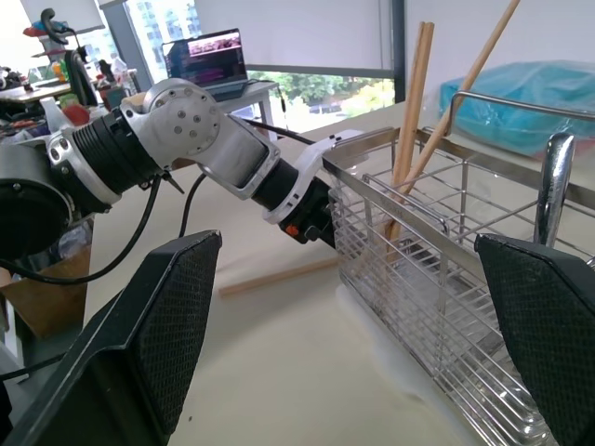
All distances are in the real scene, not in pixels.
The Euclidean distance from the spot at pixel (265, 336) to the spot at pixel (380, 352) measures 0.101 m.
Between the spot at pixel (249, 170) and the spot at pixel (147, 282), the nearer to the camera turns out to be the spot at pixel (147, 282).
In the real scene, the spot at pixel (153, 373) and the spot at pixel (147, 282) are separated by 0.016 m, point to point.
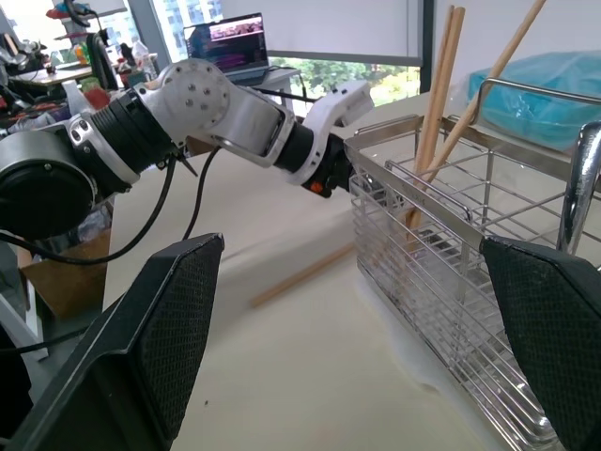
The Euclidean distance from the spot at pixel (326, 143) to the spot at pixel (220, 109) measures 0.102 m.
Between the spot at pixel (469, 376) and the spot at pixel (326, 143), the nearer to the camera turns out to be the spot at pixel (469, 376).
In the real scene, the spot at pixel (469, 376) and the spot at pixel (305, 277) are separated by 0.179 m, point to point.
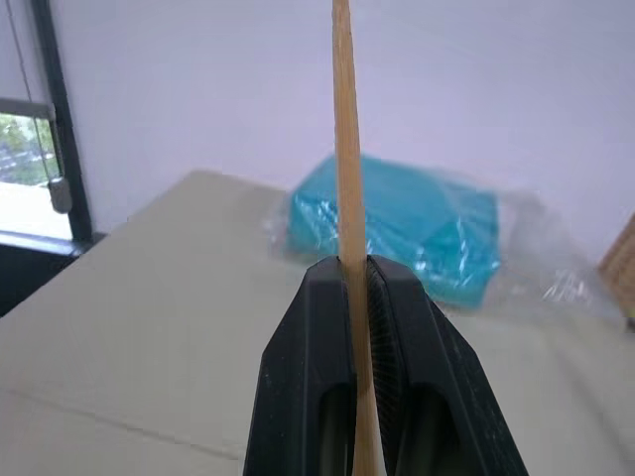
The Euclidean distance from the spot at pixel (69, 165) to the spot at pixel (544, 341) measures 0.859 m.
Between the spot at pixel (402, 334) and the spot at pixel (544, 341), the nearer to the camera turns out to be the spot at pixel (402, 334).
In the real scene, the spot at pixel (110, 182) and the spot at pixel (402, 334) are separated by 0.865 m, point to point.
